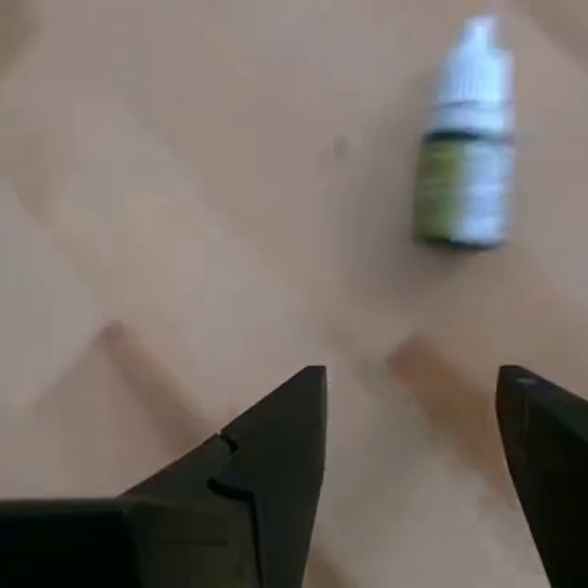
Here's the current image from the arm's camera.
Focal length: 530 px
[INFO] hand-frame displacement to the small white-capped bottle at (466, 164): 1.1 centimetres to the right; 4.3 centimetres up; 1.9 centimetres forward
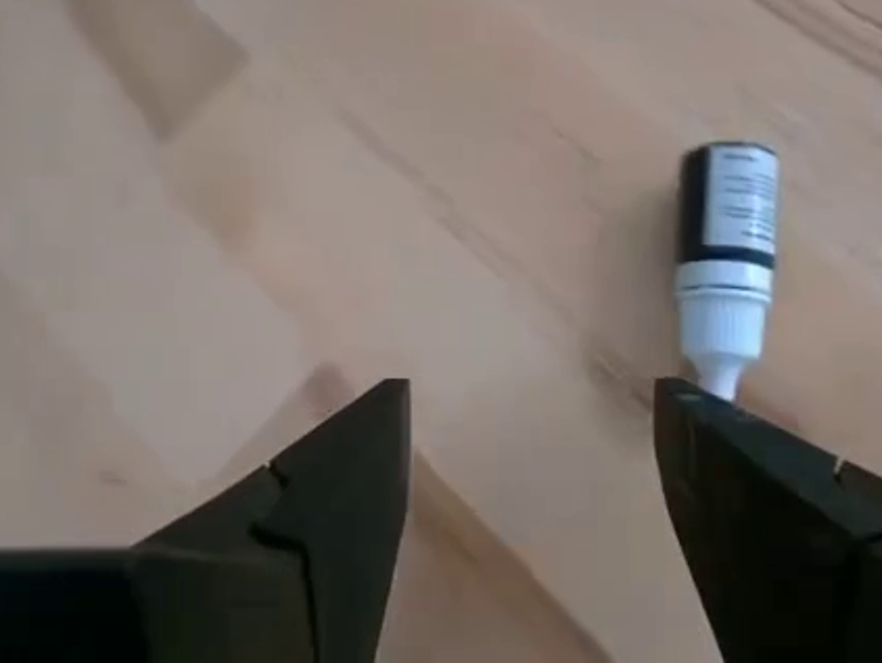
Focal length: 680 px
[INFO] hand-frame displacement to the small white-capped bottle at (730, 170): 4.0 centimetres to the right; 3.1 centimetres up; 3.7 centimetres forward
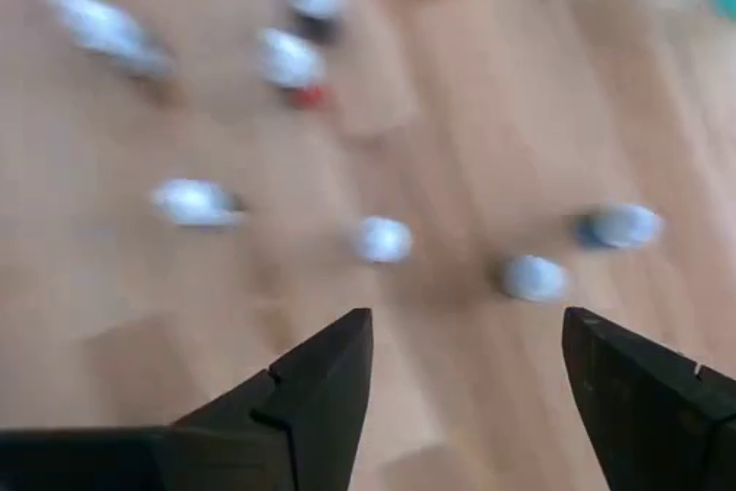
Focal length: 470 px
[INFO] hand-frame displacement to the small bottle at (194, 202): 9.4 centimetres to the left; 1.1 centimetres up; 6.9 centimetres forward
